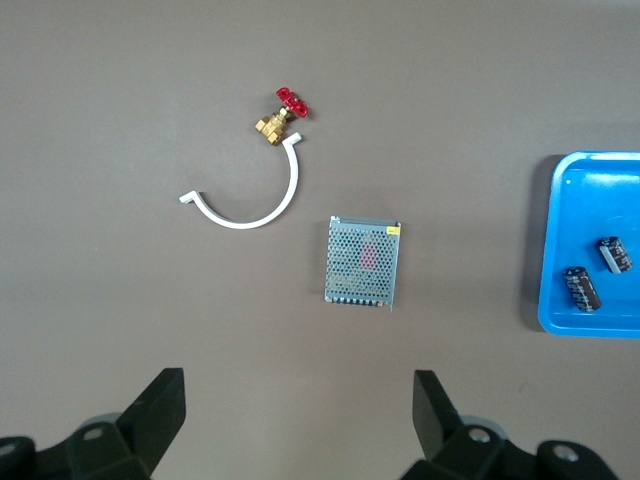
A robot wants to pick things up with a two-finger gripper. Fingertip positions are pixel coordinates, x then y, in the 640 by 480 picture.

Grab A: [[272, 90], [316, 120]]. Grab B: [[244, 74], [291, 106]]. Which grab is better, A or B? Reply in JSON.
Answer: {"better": "A", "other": "finger_hits_object"}

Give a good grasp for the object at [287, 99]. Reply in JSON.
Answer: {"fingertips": [[285, 115], [303, 95]]}

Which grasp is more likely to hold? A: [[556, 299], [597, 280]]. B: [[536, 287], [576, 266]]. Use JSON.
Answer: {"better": "A", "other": "finger_hits_object"}

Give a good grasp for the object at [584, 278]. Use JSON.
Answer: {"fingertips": [[560, 296], [592, 279]]}

